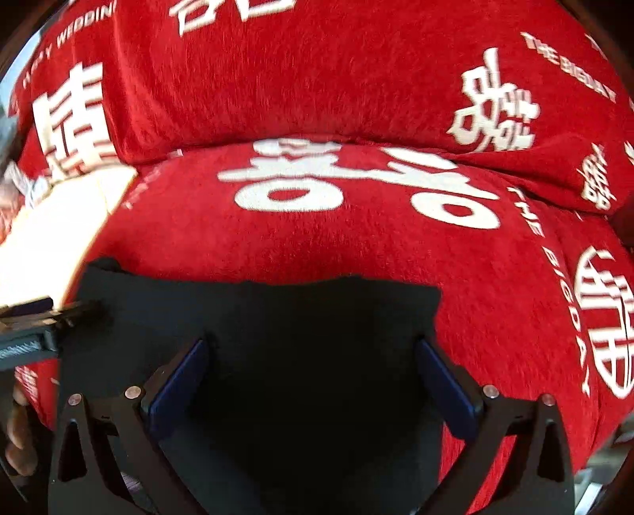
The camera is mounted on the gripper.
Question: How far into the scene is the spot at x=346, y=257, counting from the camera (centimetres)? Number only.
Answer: 20.3

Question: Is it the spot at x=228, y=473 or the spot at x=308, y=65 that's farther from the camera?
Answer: spot at x=308, y=65

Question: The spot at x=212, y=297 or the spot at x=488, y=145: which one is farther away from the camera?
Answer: spot at x=488, y=145

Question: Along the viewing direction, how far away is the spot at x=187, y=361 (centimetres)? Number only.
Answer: 9.2

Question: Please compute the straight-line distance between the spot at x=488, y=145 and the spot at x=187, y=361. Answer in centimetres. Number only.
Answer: 44.3

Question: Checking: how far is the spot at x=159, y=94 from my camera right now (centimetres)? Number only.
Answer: 25.9

